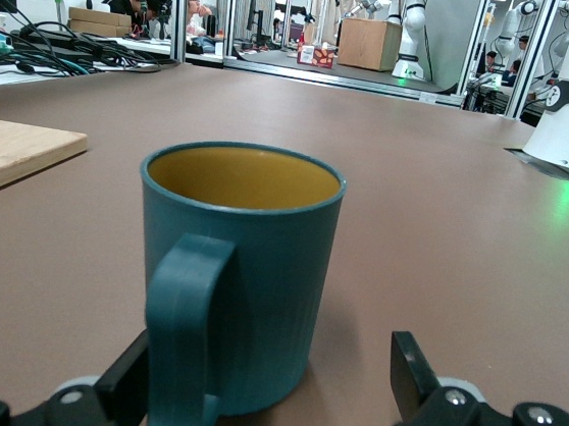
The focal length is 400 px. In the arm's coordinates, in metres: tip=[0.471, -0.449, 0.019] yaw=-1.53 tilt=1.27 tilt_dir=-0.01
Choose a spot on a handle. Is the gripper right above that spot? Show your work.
Handle: pixel (185, 322)
Where the gripper would land: (271, 393)
Error right in the image ≈ -0.029 m
Error up in the image ≈ -0.042 m (measured in the arm's xy plane; from this camera angle, the point appears above the landing spot)
Image right, in the arm's axes = (cos(yaw), sin(yaw)) = (cos(-1.53), sin(-1.53)) = (0.041, -0.999)
Image up, in the arm's axes = (-sin(yaw), cos(yaw)) = (0.999, 0.041)
Move = error right * image right + error up * image up = -0.029 * (0.041, -0.999) + (-0.042) * (0.999, 0.041) = (-0.043, 0.027) m
Target = tip + move = (0.471, -0.449) + (-0.043, 0.027) = (0.428, -0.422) m
Length of the move = sqrt((-0.043)^2 + 0.027^2) = 0.051 m
Lined up (within 0.02 m)? 0.051 >= 0.02, so no
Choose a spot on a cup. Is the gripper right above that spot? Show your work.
Cup: pixel (243, 272)
Where the gripper would land: (271, 393)
Error right in the image ≈ -0.016 m
Error up in the image ≈ -0.017 m (measured in the arm's xy plane; from this camera angle, the point appears above the landing spot)
Image right, in the arm's axes = (cos(yaw), sin(yaw)) = (cos(-1.53), sin(-1.53)) = (0.041, -0.999)
Image up, in the arm's axes = (-sin(yaw), cos(yaw)) = (0.999, 0.041)
Move = error right * image right + error up * image up = -0.016 * (0.041, -0.999) + (-0.017) * (0.999, 0.041) = (-0.018, 0.015) m
Target = tip + move = (0.471, -0.449) + (-0.018, 0.015) = (0.453, -0.434) m
Length of the move = sqrt((-0.018)^2 + 0.015^2) = 0.023 m
Lined up (within 0.02 m)? 0.023 >= 0.02, so no
